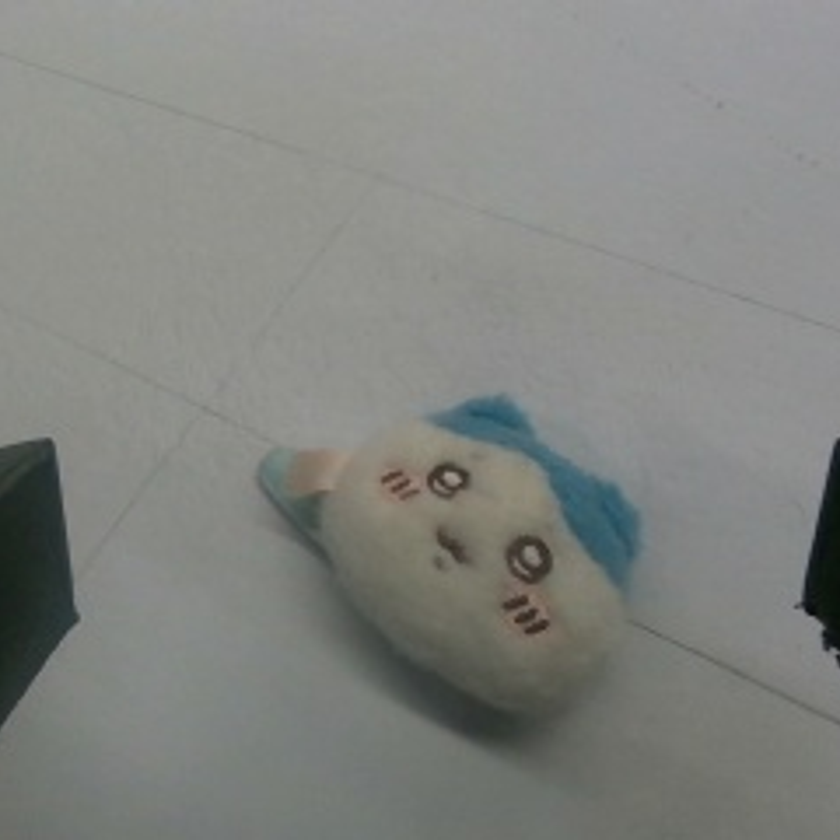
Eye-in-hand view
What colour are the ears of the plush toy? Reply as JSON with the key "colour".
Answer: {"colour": "blue"}
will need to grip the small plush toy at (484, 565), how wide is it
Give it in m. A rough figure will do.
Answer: approx. 0.06 metres
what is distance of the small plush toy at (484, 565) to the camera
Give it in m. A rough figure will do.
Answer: approx. 0.14 metres
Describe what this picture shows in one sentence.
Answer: A fuzzy plush toy with an embroidered face lies on a pale surface marked with thin lines, with dark gripper jaws visible at the left and right edges.
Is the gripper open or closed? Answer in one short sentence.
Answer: The gripper is open.
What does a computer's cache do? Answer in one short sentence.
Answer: It keeps frequently used data close at hand so it can be reached faster.
